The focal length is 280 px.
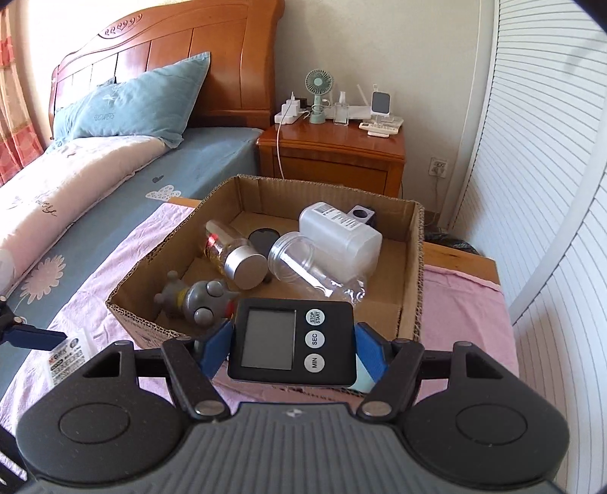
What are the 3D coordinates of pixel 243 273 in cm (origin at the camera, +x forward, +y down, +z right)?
(26.7, 1.2, -4.8)

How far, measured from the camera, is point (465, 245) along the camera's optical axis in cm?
81.4

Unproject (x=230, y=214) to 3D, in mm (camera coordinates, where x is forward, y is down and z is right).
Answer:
(384, -64, -87)

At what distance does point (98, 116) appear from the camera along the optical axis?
2.827ft

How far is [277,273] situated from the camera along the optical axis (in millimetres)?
284

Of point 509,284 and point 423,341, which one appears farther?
point 509,284

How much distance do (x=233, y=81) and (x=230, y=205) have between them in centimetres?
82.6

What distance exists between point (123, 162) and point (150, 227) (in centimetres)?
46.9

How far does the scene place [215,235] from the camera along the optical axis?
0.952 feet

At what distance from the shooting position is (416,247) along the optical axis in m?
0.266

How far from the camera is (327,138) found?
0.846m

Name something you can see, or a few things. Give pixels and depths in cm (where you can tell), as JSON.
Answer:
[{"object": "clear jar", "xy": [300, 262]}, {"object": "wooden nightstand", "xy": [334, 152], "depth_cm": 81.2}, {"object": "capsule bottle", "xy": [231, 253], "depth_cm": 27.0}, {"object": "white container", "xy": [342, 234], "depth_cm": 26.7}, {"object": "grey robot toy", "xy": [197, 298], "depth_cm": 24.0}, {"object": "bed", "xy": [95, 190], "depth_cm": 62.8}]

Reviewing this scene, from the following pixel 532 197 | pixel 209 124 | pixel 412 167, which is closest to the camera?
pixel 532 197

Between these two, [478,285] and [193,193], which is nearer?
[478,285]

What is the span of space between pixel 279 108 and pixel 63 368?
1.140 metres

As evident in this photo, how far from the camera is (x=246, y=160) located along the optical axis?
0.873 metres

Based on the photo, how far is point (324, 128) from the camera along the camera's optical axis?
3.008ft

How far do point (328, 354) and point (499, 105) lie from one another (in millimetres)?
1073
